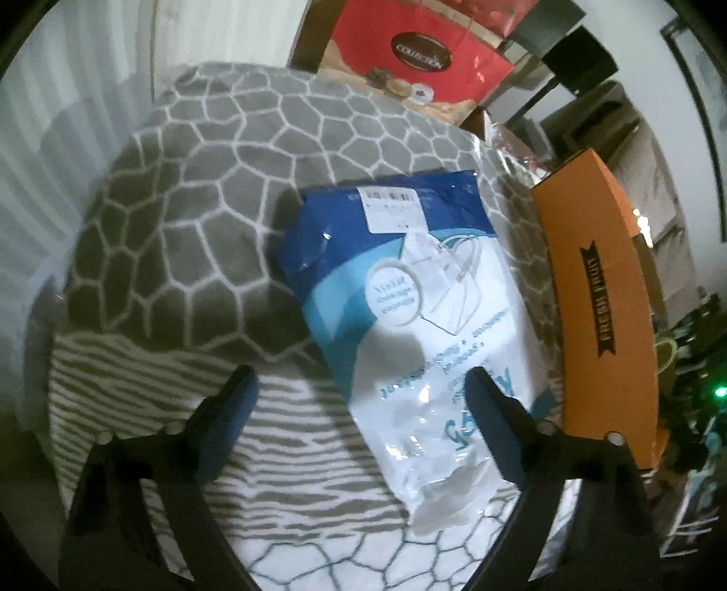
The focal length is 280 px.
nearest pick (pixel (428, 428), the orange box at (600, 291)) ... pixel (428, 428)
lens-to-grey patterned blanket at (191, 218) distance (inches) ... 4.8
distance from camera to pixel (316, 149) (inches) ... 6.4
